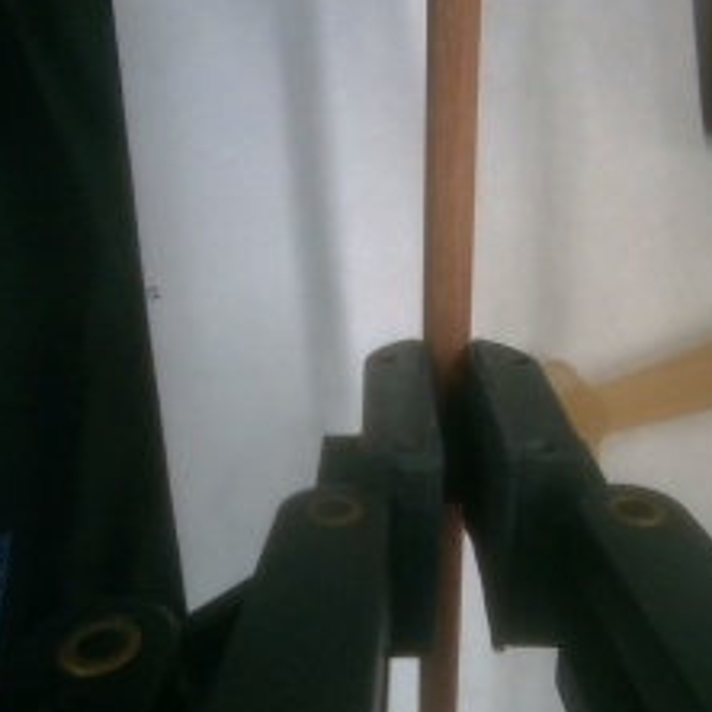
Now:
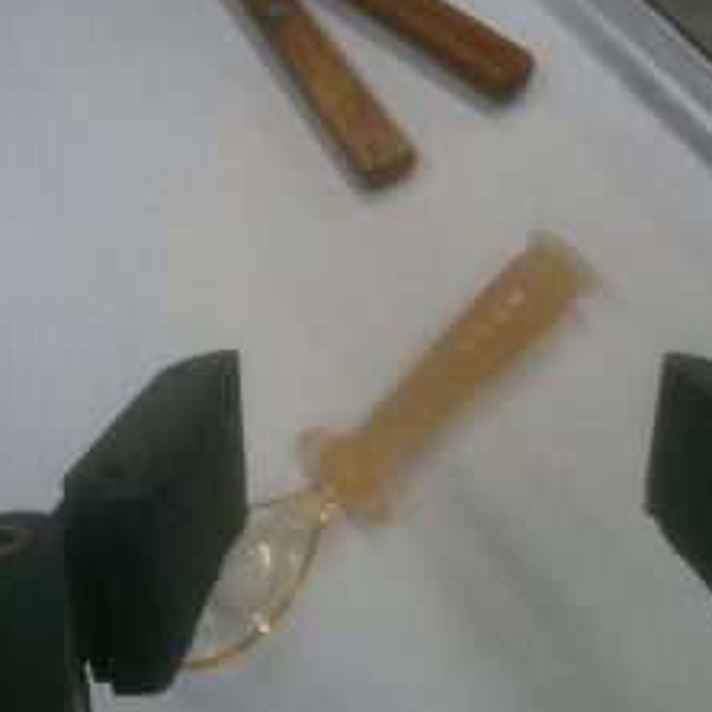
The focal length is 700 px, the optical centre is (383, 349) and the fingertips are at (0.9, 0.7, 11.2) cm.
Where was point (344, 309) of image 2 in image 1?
[635, 246]
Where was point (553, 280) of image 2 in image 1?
out of view
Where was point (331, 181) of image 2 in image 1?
[688, 96]
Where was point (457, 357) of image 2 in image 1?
out of view
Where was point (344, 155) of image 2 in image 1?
out of view
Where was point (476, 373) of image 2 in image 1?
out of view
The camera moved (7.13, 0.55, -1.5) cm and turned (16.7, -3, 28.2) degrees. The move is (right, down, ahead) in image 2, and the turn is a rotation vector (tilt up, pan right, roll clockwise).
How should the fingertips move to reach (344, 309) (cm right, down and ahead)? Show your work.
Same point in image 1: (635, 246)
Lens distortion: small
Without the rotation = (635, 246) rotated by (-16.7, 3, -28.2) degrees = (639, 328)
Disparity in x = 639 - 344 = 295 px
Pixels from centre = 639 - 383 = 256 px
Depth = (focal length * move right - pixels from centre * move ahead) / disparity = (700 * 7.13 - 256 * (-1.5)) / 295 = (4991 - (-384)) / 295 = 5375 / 295 = 18.2 cm
Right of the camera = (x - centre x) * depth / focal length = (344 - 383) * 18.2 / 700 = -1.0 cm
Down from the camera = (y - centre y) * depth / focal length = (309 - 349) * 18.2 / 700 = -1.0 cm
From the fingertips = (right, down, depth) - fingertips = (-1.0, -1.0, 18.2) - (0.9, 0.7, 11.2) = (-1.9, -1.7, 7.0) cm
Between the fingers? no
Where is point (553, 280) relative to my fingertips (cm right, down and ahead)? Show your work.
Same point in image 1: out of view, so can't triangulate
Depth by eye ≈ 16.3 cm
Right of the camera = (x - centre x) * depth / focal length = (553 - 383) * 16.3 / 700 = 4.0 cm
Down from the camera = (y - centre y) * depth / focal length = (280 - 349) * 16.3 / 700 = -1.6 cm
From the fingertips = (right, down, depth) - fingertips = (4.0, -1.6, 16.3) - (0.9, 0.7, 11.2) = (3.1, -2.3, 5.1) cm
Between the fingers? no
